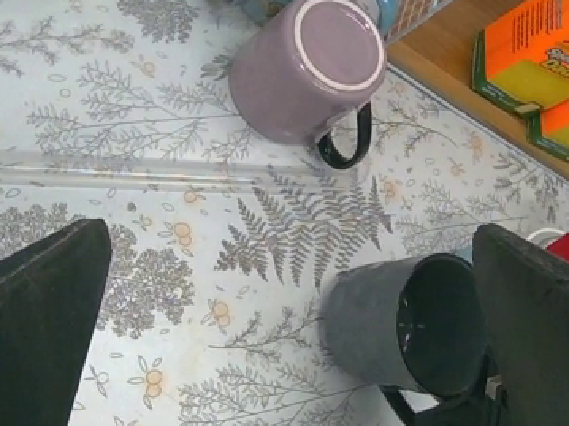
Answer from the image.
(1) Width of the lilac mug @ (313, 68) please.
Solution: 9.3 cm
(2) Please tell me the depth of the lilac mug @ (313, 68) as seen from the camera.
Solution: 40.1 cm
